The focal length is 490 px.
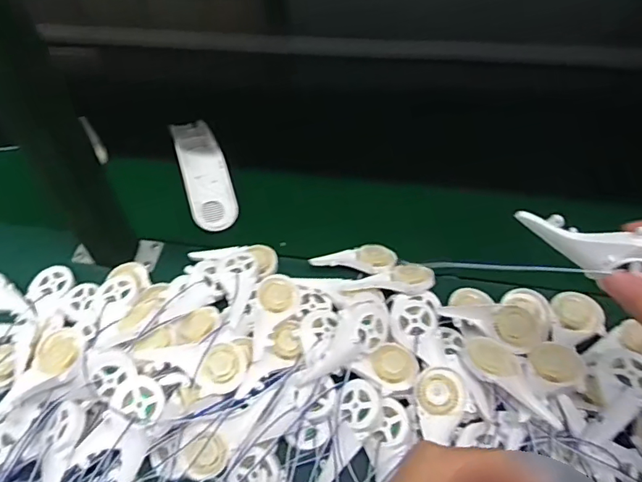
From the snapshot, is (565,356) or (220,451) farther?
(565,356)

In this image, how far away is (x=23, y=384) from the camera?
0.409 meters

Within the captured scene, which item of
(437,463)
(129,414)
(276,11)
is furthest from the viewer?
(276,11)

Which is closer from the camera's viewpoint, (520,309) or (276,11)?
(520,309)

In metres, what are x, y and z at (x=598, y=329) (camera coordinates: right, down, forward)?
(0.259, 0.081, 0.493)

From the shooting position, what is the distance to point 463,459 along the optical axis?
301 mm

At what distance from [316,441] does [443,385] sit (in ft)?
0.384

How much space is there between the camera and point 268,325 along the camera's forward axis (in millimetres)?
461

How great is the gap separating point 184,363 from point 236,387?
0.051 m

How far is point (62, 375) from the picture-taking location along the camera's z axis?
0.406m

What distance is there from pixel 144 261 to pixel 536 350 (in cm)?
40.9

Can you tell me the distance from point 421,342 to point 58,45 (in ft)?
2.615

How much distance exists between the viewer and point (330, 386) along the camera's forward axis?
17.30 inches

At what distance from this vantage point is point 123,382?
42.0 centimetres

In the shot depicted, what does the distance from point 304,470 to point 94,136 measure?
0.513m

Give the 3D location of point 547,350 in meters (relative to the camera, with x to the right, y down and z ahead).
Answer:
(0.198, 0.095, 0.461)

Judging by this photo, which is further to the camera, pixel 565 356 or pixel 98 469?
pixel 565 356

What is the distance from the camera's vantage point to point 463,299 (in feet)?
1.652

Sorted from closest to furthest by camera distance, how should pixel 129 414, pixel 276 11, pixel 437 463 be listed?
pixel 437 463
pixel 129 414
pixel 276 11

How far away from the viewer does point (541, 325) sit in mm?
487

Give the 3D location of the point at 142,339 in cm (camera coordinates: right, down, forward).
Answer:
(-16.6, 9.1, 45.2)

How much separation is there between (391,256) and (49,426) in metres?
0.364

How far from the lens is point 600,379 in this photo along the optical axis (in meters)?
0.444
